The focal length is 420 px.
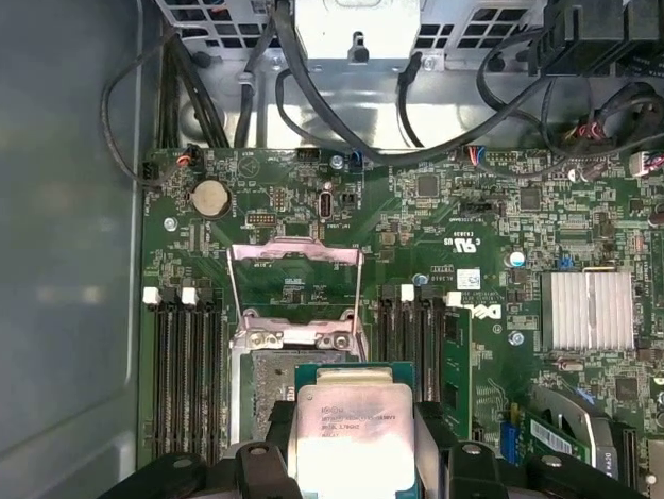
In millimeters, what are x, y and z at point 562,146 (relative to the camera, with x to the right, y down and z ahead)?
(130, -58, 237)

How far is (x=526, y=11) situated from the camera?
0.21 m

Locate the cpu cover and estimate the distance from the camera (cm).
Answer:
(294, 251), 23.7 cm

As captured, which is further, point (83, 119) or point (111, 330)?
point (111, 330)

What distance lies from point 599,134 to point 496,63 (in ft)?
0.24

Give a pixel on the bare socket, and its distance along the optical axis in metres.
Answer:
(264, 385), 0.229 metres

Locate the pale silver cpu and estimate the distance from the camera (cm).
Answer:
[350,432], 15.3 cm

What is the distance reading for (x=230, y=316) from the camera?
0.24 meters

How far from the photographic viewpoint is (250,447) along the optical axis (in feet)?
0.36

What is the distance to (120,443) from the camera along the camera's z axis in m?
0.22

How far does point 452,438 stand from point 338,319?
11.8 cm

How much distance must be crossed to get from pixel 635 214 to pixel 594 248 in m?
0.03

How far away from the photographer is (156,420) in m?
0.23

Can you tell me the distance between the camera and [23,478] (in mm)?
151

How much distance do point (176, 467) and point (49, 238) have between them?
0.367 feet

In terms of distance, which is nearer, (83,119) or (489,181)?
(83,119)

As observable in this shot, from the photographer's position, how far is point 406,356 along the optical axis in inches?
9.04

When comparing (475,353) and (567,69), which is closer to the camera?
(567,69)

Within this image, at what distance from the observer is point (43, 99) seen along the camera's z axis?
6.29 inches

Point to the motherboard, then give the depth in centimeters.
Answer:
(471, 206), 23.5 centimeters

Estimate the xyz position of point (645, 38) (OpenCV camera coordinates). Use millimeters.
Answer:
(125, -84, 168)
